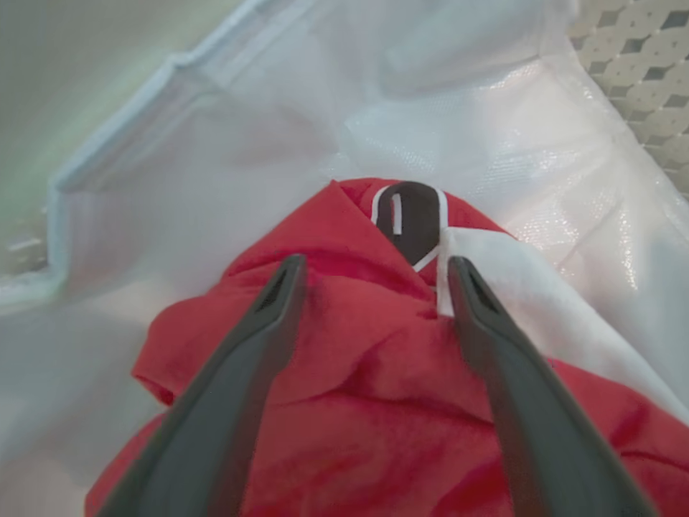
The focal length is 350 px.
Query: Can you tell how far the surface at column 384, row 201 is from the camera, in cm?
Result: 13.7 centimeters
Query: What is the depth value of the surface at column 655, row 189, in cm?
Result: 13.7 centimeters
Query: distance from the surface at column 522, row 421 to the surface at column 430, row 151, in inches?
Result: 4.5 inches
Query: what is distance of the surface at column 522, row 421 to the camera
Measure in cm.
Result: 6.3 centimeters
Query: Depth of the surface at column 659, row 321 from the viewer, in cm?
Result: 13.2 centimeters
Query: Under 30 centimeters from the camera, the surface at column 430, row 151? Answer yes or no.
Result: Yes
